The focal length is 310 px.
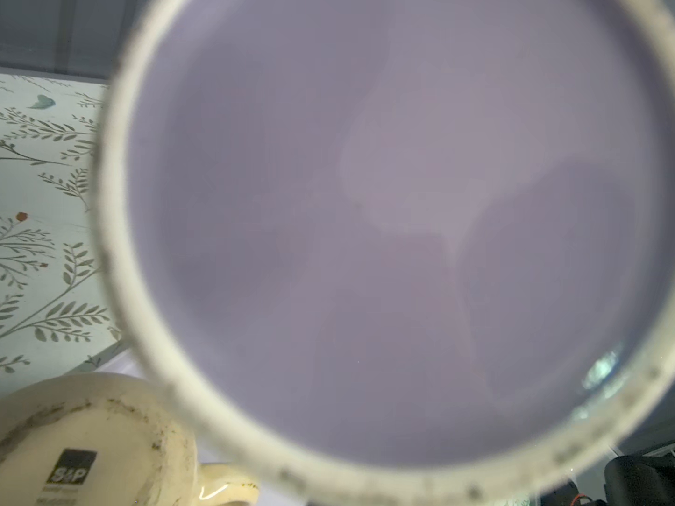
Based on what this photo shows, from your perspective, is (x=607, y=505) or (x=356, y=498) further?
(x=607, y=505)

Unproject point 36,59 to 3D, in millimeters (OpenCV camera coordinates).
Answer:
(-323, -199, 391)

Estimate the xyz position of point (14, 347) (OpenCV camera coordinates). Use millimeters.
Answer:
(-196, 54, 225)

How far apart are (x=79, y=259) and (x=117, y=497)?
0.20 metres

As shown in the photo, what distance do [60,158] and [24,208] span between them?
0.07 m

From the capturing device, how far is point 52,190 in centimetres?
30.1

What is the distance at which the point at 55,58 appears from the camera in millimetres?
402

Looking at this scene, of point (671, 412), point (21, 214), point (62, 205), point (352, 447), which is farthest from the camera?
point (671, 412)

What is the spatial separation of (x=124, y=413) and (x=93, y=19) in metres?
0.44

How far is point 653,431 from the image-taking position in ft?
1.72

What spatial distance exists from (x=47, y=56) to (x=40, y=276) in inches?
11.13

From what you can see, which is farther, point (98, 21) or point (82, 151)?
point (98, 21)

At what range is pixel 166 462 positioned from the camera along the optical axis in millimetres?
150

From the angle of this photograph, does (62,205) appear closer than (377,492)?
No

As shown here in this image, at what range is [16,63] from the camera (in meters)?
0.38

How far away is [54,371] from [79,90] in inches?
11.93

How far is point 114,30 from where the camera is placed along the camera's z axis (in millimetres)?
417

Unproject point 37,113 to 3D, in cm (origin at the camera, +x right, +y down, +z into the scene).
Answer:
(-28.0, -12.4, 33.9)

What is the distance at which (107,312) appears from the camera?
263 mm

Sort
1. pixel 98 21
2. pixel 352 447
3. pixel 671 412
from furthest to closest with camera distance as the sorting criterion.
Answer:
pixel 671 412, pixel 98 21, pixel 352 447

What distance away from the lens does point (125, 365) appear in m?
0.24

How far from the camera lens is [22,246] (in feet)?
0.86
